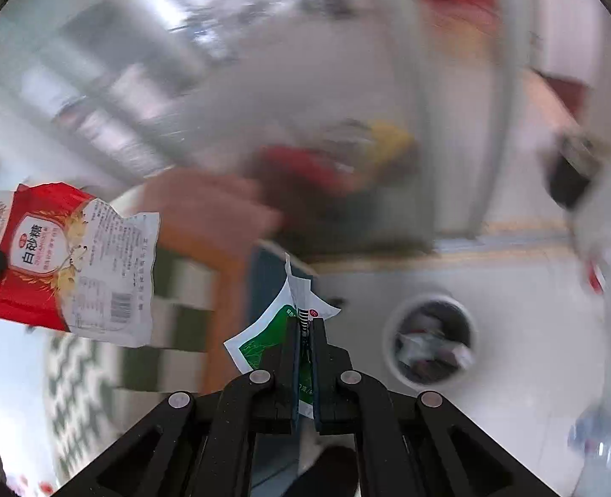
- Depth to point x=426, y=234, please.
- 737 millimetres
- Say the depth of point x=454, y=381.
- 486 millimetres
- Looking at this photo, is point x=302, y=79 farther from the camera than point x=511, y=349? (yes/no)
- no
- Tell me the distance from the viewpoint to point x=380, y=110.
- 364 millimetres
